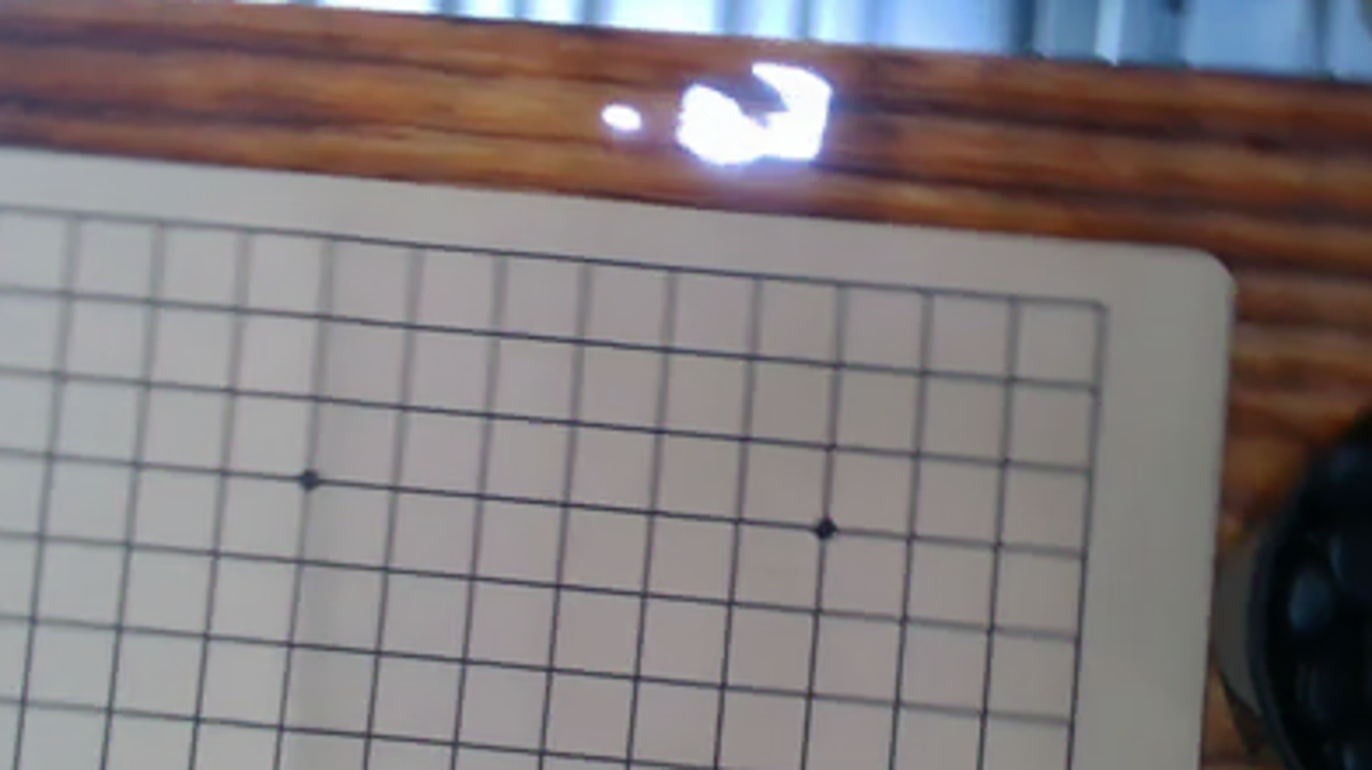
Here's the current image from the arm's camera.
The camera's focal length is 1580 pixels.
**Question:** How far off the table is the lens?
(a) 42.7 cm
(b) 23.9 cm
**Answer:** a

